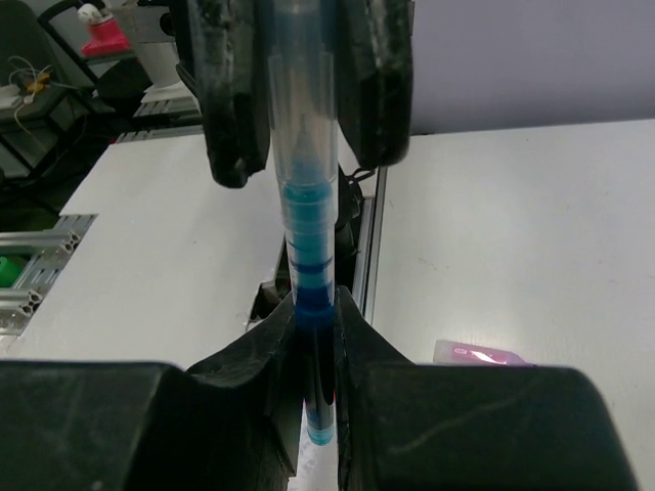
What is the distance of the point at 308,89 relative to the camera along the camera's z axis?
63 millimetres

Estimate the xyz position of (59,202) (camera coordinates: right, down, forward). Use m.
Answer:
(-1.622, -0.239, 2.330)

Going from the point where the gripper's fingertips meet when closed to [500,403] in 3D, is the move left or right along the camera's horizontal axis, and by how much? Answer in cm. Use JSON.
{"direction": "right", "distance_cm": 1.9}

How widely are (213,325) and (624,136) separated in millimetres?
647

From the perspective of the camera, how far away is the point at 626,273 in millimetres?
455

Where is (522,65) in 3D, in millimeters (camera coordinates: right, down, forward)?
(287, -273, 614)

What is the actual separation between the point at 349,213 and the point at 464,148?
0.285 metres

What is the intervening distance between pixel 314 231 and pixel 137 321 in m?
0.563

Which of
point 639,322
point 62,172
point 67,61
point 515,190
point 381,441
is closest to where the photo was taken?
point 381,441

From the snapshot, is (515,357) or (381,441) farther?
(515,357)

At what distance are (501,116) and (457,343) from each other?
1.420 feet

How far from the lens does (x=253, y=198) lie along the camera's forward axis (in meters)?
0.667

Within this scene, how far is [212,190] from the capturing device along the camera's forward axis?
2.309 ft

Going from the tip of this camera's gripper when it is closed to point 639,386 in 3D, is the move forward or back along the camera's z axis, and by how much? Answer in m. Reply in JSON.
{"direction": "forward", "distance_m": 0.233}

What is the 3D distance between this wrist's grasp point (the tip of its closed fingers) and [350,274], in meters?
0.383

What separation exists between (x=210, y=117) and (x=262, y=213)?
0.601 m

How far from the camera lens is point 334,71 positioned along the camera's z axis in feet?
0.204

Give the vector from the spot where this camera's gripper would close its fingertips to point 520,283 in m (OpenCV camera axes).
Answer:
(0.224, 0.030, 0.324)

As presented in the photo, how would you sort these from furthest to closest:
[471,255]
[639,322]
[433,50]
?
[433,50], [471,255], [639,322]

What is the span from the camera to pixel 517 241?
1.677 feet

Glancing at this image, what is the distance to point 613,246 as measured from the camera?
48.0 cm

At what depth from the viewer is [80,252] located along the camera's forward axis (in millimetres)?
678

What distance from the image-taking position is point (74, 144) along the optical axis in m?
2.686

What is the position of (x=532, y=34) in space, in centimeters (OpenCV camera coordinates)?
(28.5, -30.3, 57.6)

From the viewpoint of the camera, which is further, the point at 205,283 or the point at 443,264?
the point at 205,283

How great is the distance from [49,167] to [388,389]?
3.167 meters
